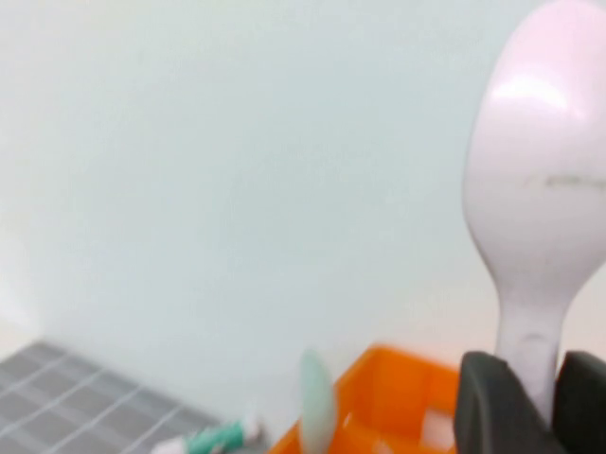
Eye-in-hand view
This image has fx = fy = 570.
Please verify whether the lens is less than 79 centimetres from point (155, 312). Yes.
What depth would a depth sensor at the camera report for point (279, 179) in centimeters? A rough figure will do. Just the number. 38
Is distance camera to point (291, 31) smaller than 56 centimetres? Yes.
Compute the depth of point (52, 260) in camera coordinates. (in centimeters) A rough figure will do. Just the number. 54
